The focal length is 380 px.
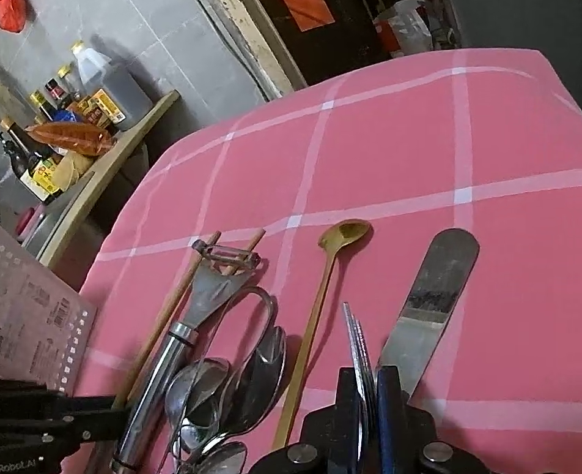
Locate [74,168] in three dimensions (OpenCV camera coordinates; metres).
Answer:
(-0.506, -0.168, 0.758)

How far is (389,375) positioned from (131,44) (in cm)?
85.8

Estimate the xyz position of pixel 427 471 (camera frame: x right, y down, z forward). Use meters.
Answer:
(0.028, 0.050, 0.065)

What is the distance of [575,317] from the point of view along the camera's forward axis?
0.098m

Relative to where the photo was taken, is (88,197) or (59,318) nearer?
(59,318)

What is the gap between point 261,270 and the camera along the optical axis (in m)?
0.220

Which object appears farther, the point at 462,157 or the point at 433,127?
the point at 433,127

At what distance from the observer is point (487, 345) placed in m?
0.111

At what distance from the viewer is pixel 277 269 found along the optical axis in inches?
8.34

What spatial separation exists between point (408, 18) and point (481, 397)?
1.539m

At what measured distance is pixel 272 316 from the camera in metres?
0.193

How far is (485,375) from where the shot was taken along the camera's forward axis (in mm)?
104

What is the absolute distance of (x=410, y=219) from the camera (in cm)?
17.6

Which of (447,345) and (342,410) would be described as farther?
(447,345)

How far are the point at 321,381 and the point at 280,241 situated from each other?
3.87 inches

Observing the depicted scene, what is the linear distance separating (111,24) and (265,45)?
0.366m

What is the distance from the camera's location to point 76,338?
0.296m

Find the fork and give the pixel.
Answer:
(358, 342)
